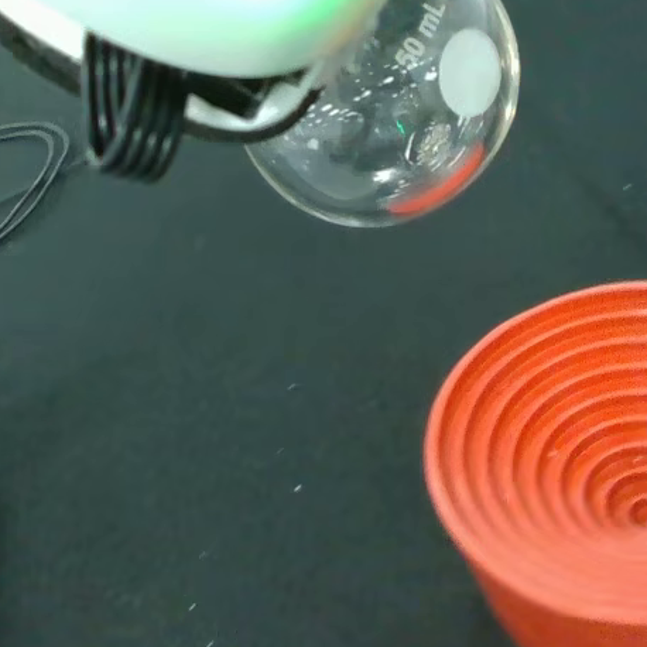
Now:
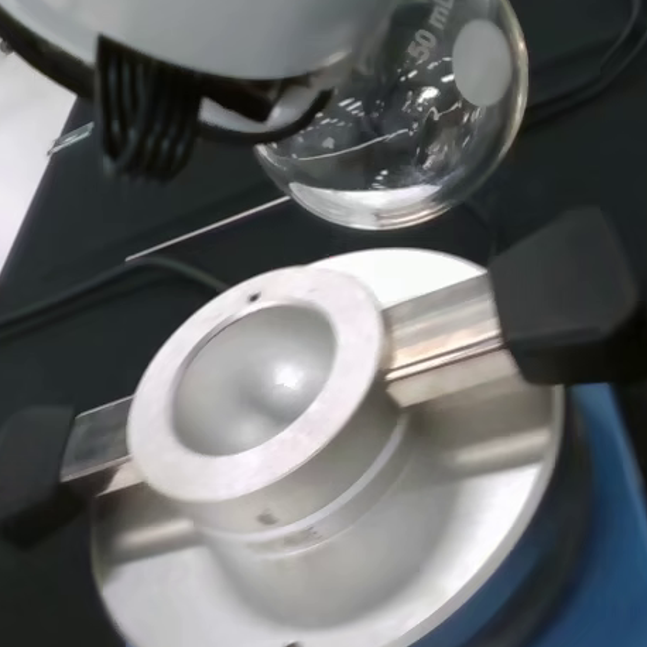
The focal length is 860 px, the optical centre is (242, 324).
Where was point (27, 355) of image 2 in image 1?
out of view
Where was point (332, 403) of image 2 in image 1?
out of view
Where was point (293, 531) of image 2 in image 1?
out of view
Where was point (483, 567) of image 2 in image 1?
out of view
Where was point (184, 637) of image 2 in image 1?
out of view
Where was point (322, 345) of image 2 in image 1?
out of view
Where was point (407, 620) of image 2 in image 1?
out of view
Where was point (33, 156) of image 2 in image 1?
out of view
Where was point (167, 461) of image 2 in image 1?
out of view
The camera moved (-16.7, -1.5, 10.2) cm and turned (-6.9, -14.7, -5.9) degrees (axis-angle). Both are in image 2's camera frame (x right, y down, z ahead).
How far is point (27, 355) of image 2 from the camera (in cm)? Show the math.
In image 1: out of view, so can't triangulate
Estimated depth ≈ 53.9 cm
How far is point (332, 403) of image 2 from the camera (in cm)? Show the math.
In image 1: out of view, so can't triangulate
Estimated depth ≈ 20.4 cm
